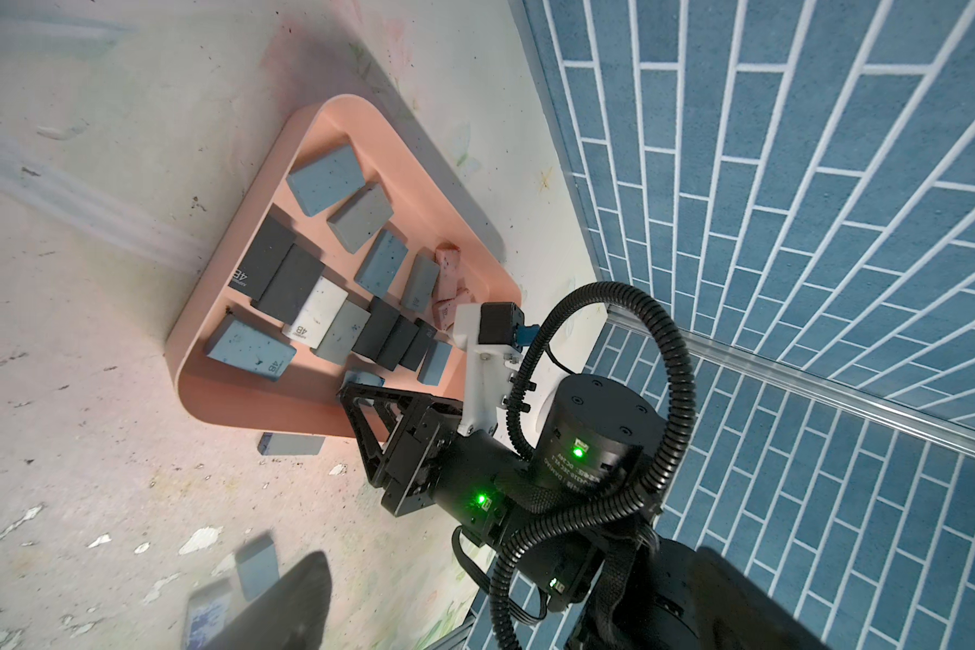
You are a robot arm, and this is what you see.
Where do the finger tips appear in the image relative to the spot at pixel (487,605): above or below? In the image, the finger tips are above the spot at pixel (487,605).
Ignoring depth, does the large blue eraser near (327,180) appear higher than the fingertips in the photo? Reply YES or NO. YES.
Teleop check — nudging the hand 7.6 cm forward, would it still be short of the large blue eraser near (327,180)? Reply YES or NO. YES
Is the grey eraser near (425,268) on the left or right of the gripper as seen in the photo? That's left.
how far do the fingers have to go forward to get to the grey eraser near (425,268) Looks like 251 mm.
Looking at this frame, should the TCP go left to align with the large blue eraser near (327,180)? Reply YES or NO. YES
